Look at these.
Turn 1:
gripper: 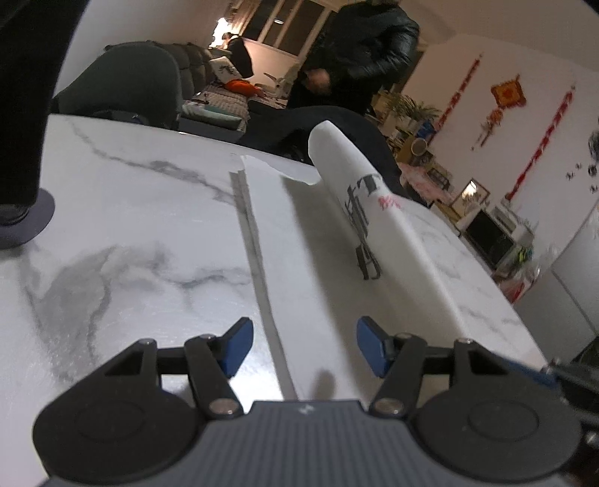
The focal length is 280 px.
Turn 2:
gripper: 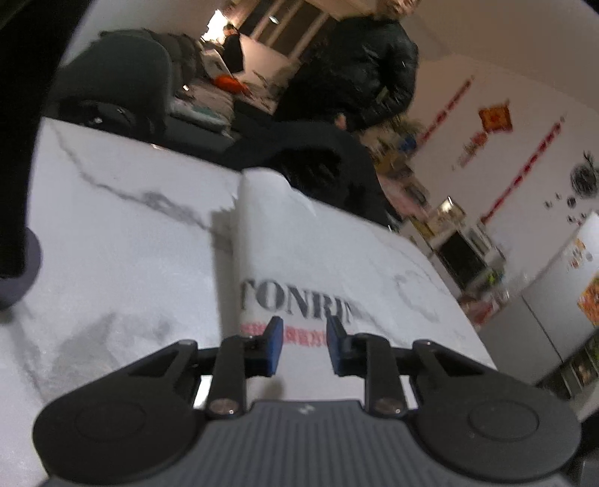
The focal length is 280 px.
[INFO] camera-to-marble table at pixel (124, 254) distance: 19.5 cm.
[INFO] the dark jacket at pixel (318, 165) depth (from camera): 79.1 cm.
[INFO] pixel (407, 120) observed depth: 317.4 cm.
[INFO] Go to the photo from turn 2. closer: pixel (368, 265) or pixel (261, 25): Pixel (368, 265).
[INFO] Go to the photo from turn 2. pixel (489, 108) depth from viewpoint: 230.4 cm.
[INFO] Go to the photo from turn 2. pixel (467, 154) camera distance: 251.9 cm.
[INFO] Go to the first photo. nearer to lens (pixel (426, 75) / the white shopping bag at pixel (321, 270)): The white shopping bag at pixel (321, 270).
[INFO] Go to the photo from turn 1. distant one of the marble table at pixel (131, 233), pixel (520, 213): Pixel (520, 213).
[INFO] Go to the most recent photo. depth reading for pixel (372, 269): 43.1 cm.
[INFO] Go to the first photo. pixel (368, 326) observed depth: 12.8 cm.
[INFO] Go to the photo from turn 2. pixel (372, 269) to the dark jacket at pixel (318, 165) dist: 46.9 cm.
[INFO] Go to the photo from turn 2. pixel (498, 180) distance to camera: 217.1 cm.
